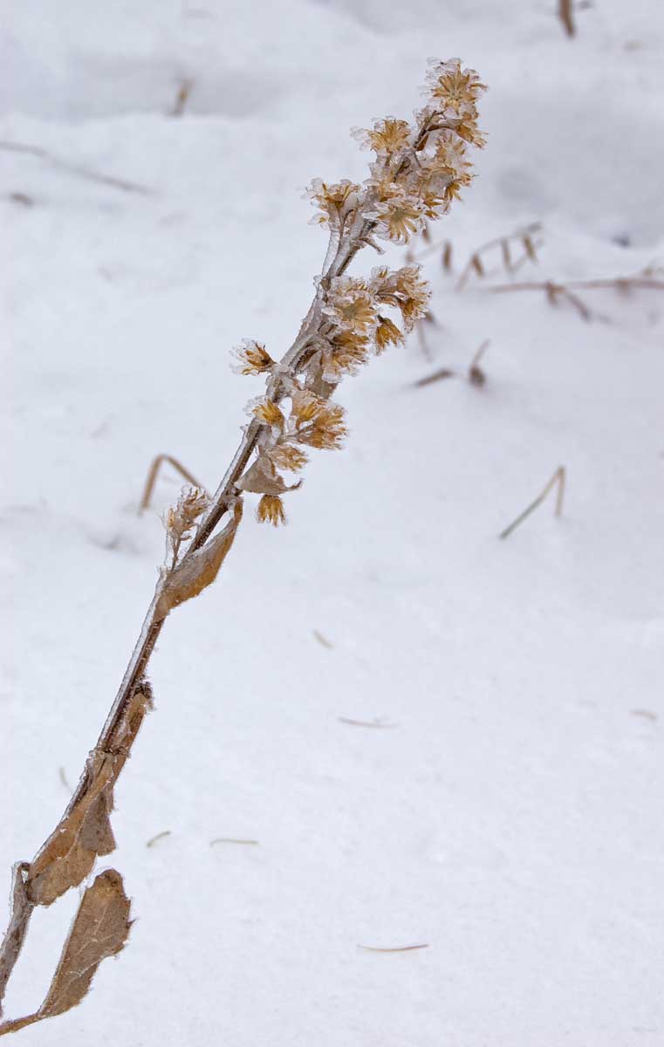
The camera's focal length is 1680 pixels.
Prompt: How long is the brown withered leaf near <88, 811> at its longest point? Tell me briefly.
Response: From one end to the other, the brown withered leaf near <88, 811> is roughly 5.3 cm.

Prompt: How long is the dried flower head near <184, 516> at its longest point? Tell me briefly.
Response: From one end to the other, the dried flower head near <184, 516> is roughly 1.7 cm.

Prompt: How far does the camera sit from the dried flower head near <184, 516>? Tell me briefly.
Response: The depth of the dried flower head near <184, 516> is 35.8 cm.

